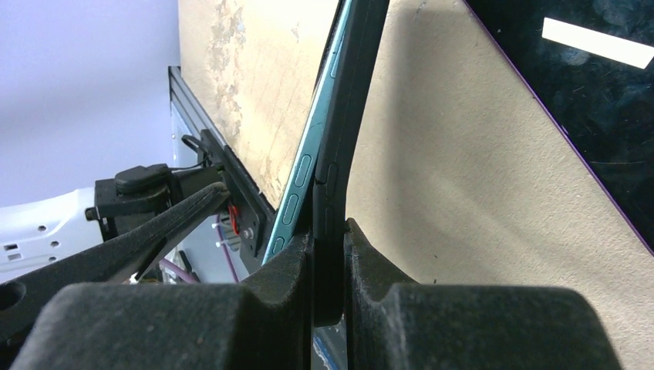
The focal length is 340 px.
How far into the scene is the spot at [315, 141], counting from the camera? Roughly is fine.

Around 11 cm

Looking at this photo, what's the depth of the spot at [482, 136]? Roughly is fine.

Around 15 cm

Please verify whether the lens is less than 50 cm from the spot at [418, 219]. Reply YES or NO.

YES

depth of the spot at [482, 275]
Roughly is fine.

Around 17 cm

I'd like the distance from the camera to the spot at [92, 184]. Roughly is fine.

Around 63 cm

